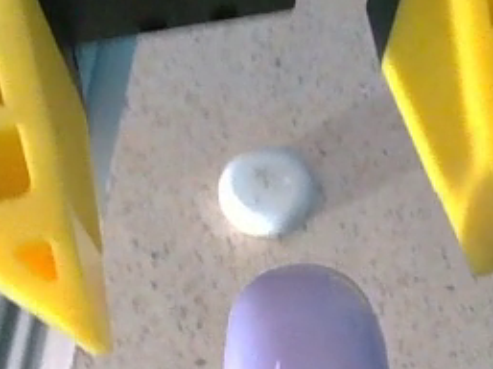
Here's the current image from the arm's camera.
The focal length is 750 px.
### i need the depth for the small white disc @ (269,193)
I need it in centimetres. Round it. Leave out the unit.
39

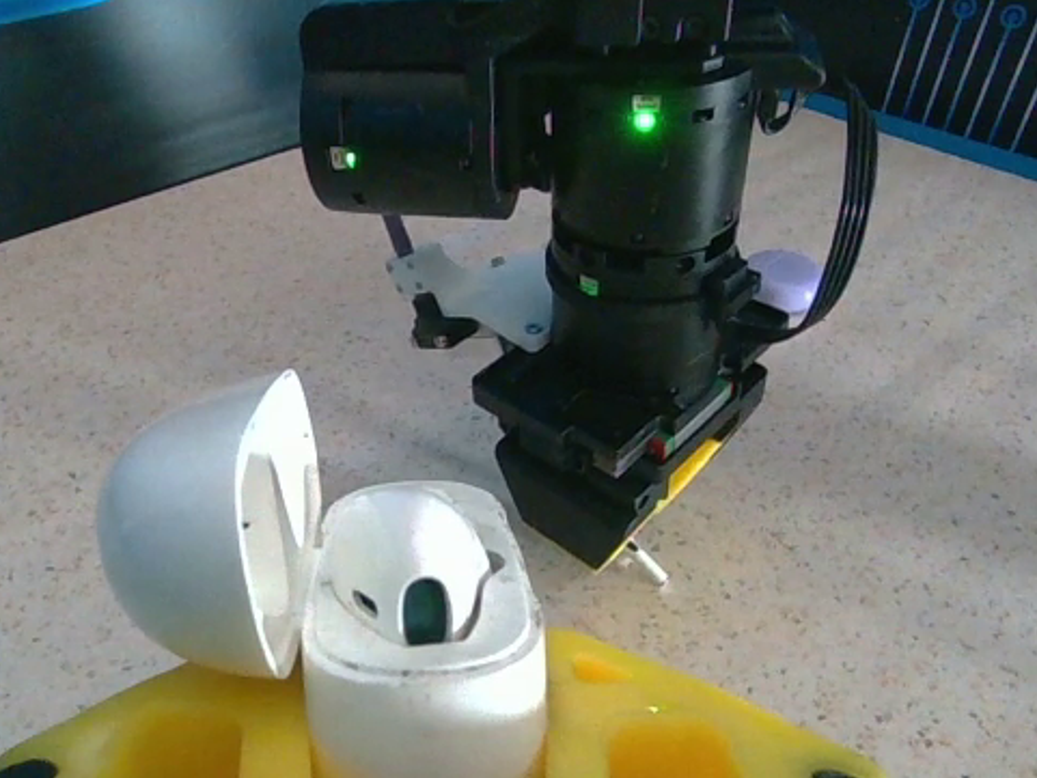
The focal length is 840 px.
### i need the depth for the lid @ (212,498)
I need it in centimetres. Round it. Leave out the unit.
6

